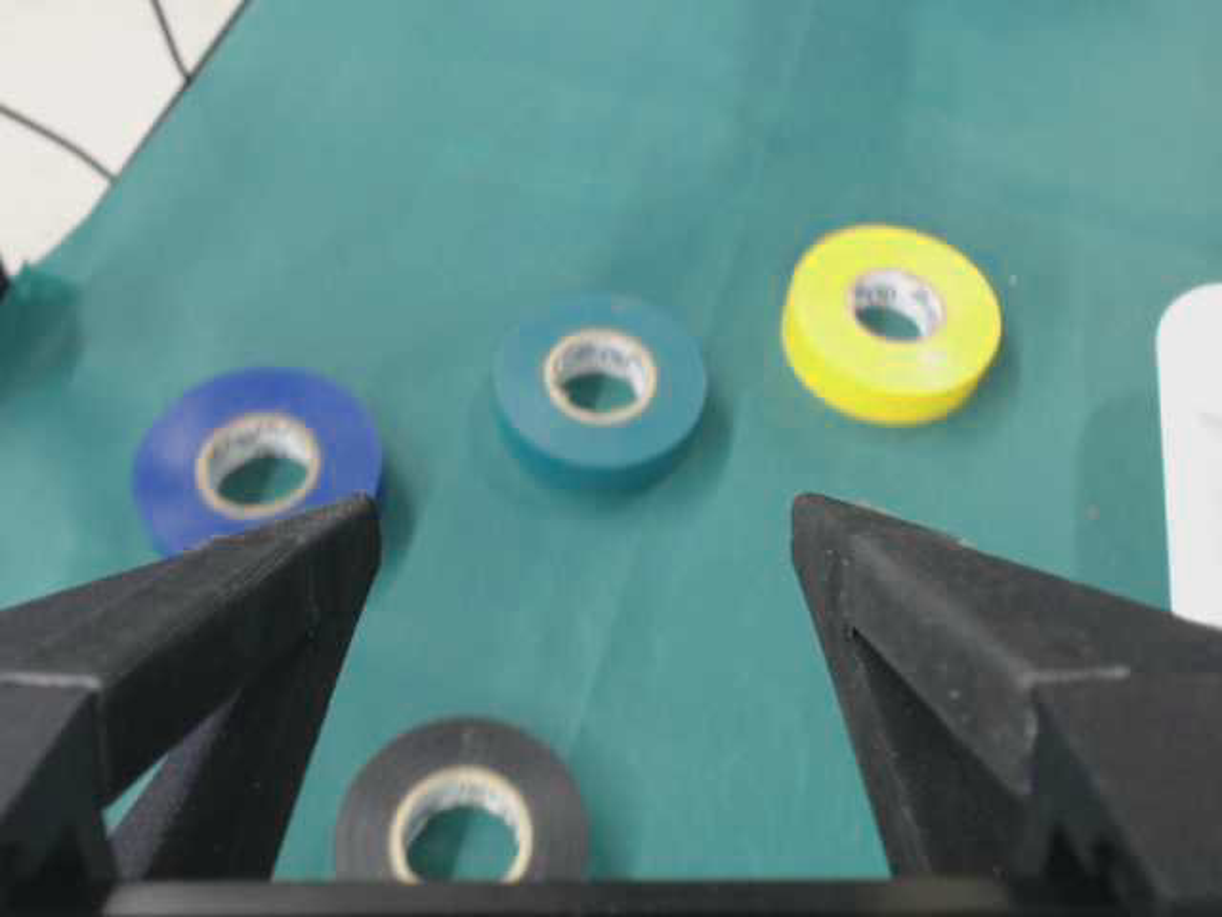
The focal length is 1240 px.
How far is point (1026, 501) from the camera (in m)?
0.407
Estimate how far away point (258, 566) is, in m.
0.119
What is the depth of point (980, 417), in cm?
42.5
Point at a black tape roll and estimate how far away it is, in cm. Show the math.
Pixel: (443, 765)
Edges: (343, 801), (580, 798)
Apparent span = √((580 - 343)² + (801 - 798)²) = 237 px
Physical span ≈ 6.2 cm
Distance = focal length · physical span / apparent span = 1240 · 6.2 / 237 = 32.4 cm
